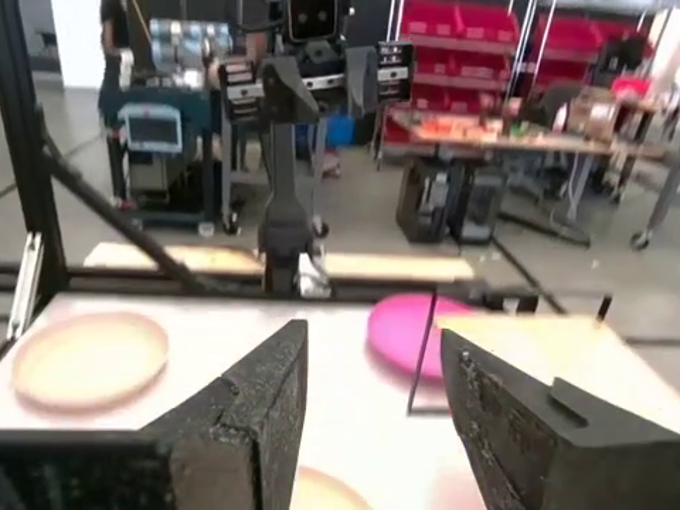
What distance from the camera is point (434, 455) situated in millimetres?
506

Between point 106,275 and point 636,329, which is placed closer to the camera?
point 106,275

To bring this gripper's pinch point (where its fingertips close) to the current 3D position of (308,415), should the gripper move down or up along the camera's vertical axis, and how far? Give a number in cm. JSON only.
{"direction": "down", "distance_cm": 17.0}

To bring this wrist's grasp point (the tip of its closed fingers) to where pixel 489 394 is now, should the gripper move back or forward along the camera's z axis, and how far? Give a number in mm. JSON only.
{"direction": "back", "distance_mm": 30}

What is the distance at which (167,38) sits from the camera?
2413 millimetres

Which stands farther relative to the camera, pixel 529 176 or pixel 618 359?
pixel 529 176

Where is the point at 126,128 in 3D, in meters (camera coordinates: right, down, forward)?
(-1.165, -0.692, 2.452)

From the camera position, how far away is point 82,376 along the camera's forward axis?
0.550 m

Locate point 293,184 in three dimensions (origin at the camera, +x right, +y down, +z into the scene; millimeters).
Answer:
(-71, -107, 700)

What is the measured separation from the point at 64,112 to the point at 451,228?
4134 millimetres

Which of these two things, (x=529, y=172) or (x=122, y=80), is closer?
(x=122, y=80)

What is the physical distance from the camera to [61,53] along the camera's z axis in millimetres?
4876

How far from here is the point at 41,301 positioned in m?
0.672

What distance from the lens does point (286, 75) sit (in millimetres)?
387

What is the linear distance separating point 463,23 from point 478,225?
1996mm

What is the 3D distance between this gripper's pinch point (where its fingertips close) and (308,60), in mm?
370

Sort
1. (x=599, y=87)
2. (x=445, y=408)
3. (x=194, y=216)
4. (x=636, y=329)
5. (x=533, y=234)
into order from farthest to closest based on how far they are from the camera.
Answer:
1. (x=599, y=87)
2. (x=533, y=234)
3. (x=194, y=216)
4. (x=636, y=329)
5. (x=445, y=408)

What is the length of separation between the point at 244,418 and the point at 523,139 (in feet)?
10.725

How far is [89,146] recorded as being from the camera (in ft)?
12.617

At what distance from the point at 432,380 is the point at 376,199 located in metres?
3.209

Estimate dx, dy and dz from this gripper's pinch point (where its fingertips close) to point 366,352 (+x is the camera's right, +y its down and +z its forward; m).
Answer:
(0.030, 0.119, 0.543)

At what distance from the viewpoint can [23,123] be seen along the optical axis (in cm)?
57.7

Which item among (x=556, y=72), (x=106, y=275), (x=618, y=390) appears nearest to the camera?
(x=618, y=390)

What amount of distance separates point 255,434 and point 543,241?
351.1 cm

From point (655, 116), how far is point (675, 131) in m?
0.189

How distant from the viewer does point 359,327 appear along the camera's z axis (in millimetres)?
703

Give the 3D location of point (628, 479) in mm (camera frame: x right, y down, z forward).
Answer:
(30, 23, 48)
